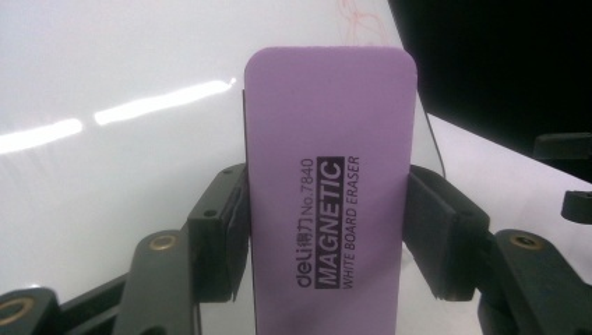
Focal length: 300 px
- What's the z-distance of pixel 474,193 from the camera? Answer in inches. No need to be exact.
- It's 15 in away.
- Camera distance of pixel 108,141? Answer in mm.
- Approximately 157 mm.
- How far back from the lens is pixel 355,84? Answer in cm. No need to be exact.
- It's roughly 9 cm from the lens.
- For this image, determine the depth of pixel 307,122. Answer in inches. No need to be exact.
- 4 in or so.
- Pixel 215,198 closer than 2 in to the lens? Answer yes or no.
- no
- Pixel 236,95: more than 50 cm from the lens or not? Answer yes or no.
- no
